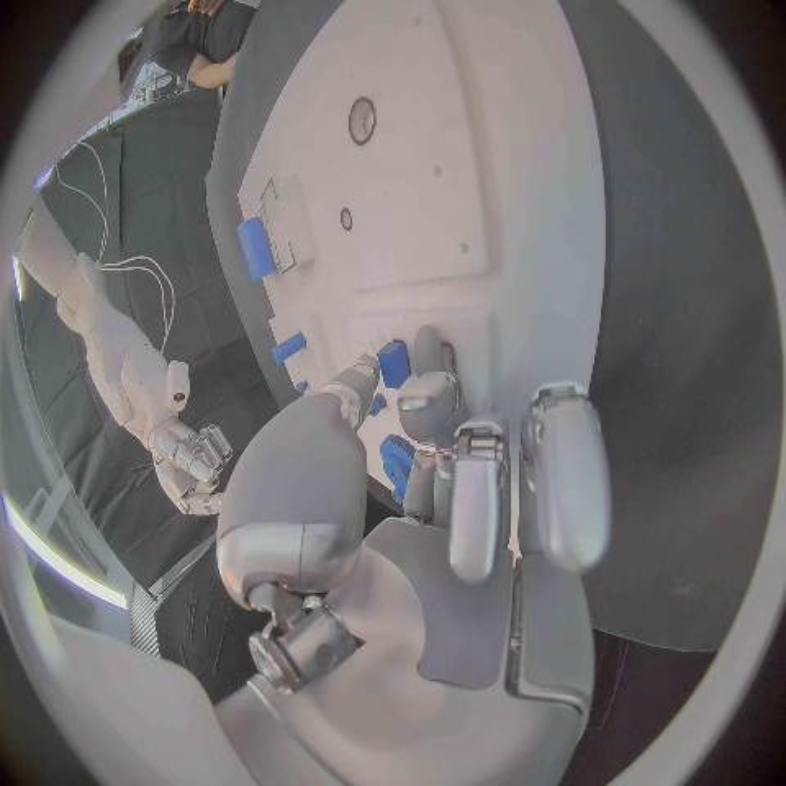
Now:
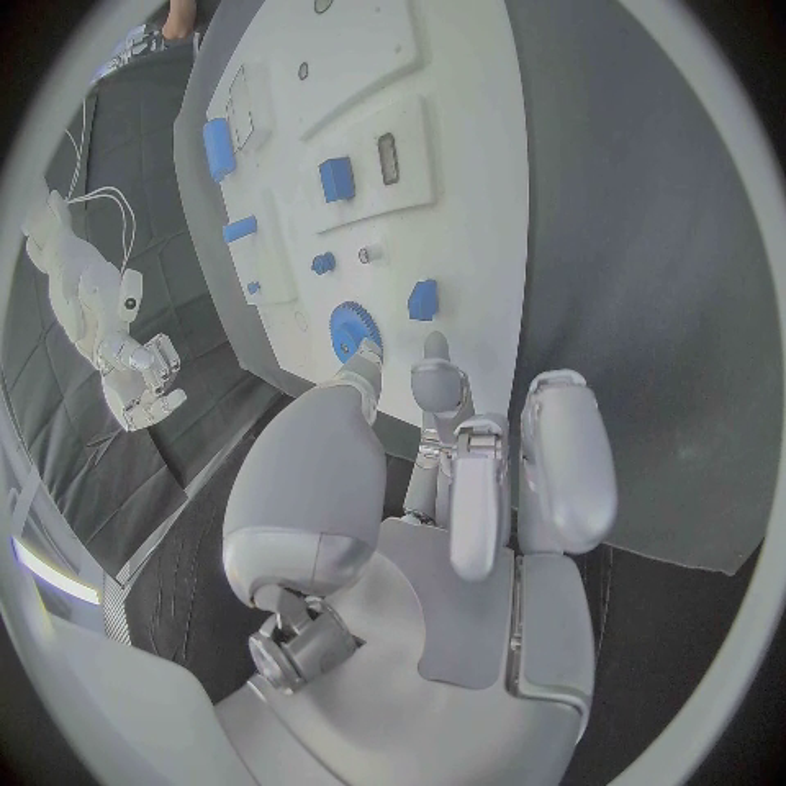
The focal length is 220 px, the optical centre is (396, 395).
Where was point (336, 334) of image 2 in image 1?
[389, 466]
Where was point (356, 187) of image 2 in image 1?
[413, 367]
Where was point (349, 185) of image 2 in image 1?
[407, 369]
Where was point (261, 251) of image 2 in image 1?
[310, 362]
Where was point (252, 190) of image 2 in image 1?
[297, 301]
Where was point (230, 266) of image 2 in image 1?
[274, 342]
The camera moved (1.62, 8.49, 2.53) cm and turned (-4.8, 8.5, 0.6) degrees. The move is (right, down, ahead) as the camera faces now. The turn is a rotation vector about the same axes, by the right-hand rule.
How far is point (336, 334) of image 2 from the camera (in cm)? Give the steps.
In image 1: (389, 466)
Lens distortion: too large to triangulate
Depth by eye ≈ 19.7 cm
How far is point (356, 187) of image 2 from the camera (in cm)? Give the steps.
In image 1: (413, 367)
Lens distortion: too large to triangulate
Depth by eye ≈ 12.3 cm
